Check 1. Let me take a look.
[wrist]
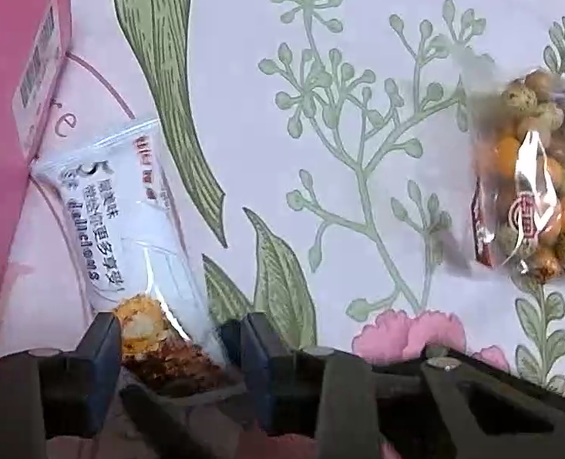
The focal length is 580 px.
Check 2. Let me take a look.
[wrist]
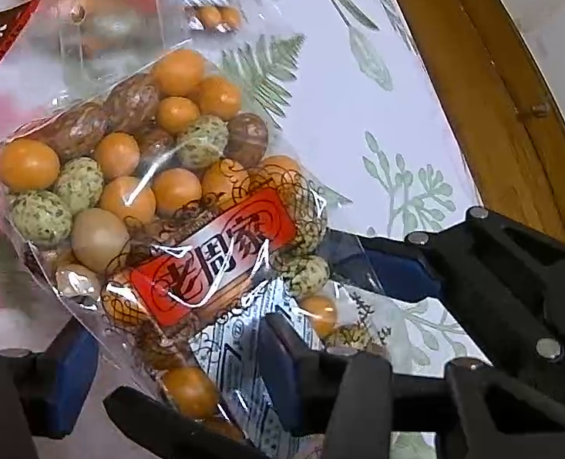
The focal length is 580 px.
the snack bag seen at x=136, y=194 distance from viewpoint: 15.6 cm
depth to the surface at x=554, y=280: 16.3 cm
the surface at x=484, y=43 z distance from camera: 156.3 cm
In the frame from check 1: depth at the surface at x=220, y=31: 24.9 cm
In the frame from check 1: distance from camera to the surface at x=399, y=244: 23.5 cm
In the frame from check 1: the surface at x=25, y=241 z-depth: 19.4 cm
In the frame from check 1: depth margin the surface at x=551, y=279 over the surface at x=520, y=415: 16.8 cm
